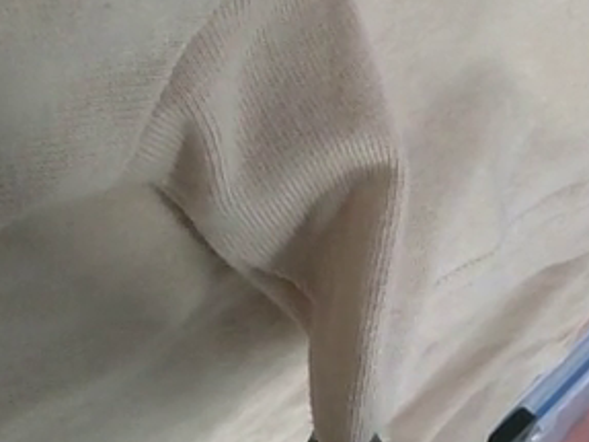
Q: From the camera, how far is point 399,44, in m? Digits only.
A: 0.115
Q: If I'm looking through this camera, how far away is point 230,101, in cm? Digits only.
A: 9.5
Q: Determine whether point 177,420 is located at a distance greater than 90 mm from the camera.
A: yes
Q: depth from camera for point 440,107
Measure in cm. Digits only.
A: 13.5
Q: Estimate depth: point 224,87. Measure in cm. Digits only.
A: 9.3
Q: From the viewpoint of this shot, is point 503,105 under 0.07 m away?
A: no
